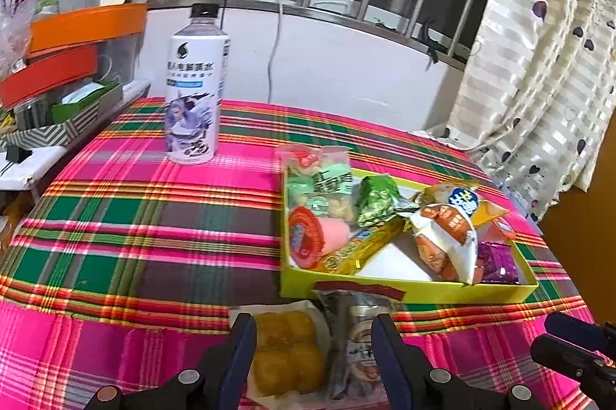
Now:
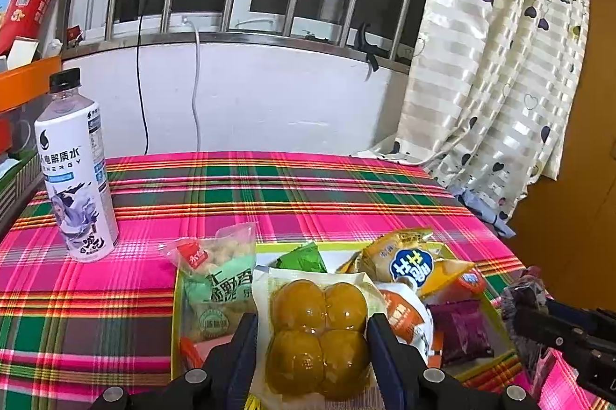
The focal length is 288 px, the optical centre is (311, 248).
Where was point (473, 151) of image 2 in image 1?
[513, 150]
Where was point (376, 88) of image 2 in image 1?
[434, 79]
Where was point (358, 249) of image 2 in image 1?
[420, 189]
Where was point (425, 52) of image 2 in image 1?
[480, 53]
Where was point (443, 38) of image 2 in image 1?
[497, 43]
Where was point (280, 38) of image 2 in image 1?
[353, 21]
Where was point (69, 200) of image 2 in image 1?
[191, 104]
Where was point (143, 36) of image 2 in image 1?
[229, 0]
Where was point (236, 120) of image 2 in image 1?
[306, 87]
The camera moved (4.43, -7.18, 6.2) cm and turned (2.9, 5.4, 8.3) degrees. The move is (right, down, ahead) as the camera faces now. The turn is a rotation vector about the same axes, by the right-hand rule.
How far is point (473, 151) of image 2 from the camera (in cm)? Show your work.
In image 1: (513, 150)
Lens distortion: too large to triangulate
Estimated depth ~ 75.9 cm
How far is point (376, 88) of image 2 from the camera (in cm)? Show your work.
In image 1: (434, 79)
Lens distortion: too large to triangulate
Estimated depth ~ 65.1 cm
